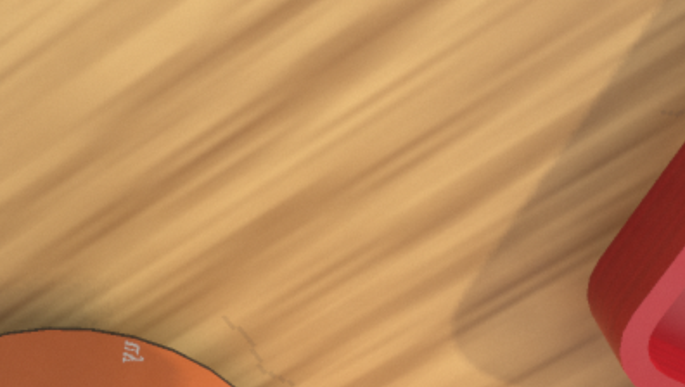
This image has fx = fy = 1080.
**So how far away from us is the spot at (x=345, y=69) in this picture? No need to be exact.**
0.15 metres.

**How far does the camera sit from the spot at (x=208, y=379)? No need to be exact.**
0.16 metres.

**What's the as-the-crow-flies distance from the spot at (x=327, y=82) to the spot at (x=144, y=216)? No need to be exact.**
0.03 metres.

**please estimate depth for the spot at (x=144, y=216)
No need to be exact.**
0.16 metres.

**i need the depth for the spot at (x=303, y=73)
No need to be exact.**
0.15 metres.

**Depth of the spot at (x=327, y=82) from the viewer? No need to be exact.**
0.15 metres.

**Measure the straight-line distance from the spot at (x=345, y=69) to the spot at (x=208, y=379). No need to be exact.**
0.05 metres.

